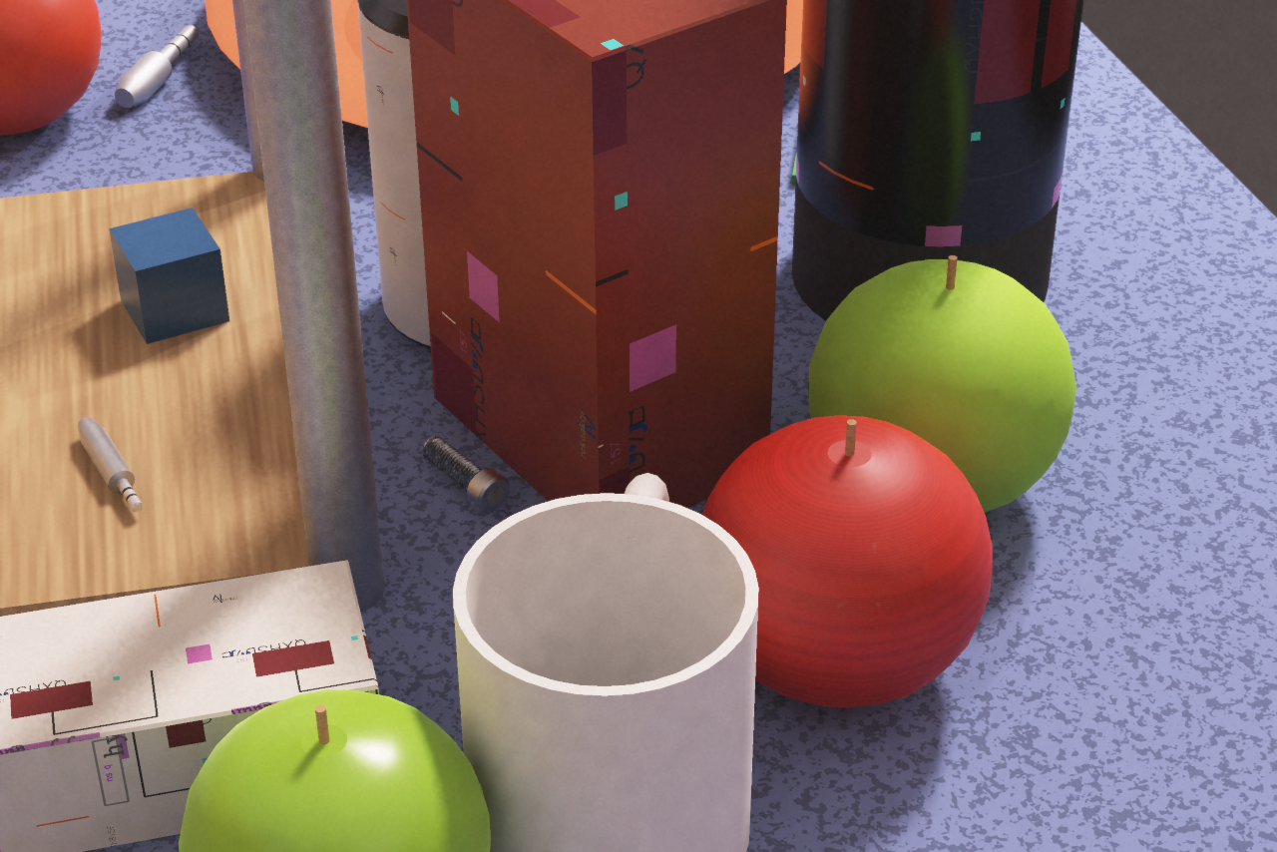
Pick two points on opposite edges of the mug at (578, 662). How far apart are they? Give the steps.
Actual size ≈ 7.0 cm
Opposite edges: (457, 662), (755, 662)
Size in the image = 755 - 457 = 298 px
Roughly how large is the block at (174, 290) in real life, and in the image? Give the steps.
Actual size ≈ 3.9 cm
Opposite edges: (156, 216), (185, 333)
Size in the image = √((185 - 156)² + (333 - 216)²) = 121 px
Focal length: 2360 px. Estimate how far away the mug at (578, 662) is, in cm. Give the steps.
Distance = focal length × actual size / size in the image = 2360 × 7.0 / 298 = 55.4 cm
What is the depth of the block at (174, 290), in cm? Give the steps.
Distance = focal length × actual size / size in the image = 2360 × 3.9 / 121 = 76.1 cm
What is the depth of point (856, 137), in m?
0.741
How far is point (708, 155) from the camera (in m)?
0.641
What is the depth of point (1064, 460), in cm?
73.1
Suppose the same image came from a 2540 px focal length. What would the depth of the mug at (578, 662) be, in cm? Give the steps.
Distance = focal length × actual size / size in the image = 2540 × 7.0 / 298 = 59.7 cm
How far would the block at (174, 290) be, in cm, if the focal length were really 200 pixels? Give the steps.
Distance = focal length × actual size / size in the image = 200 × 3.9 / 121 = 6.4 cm
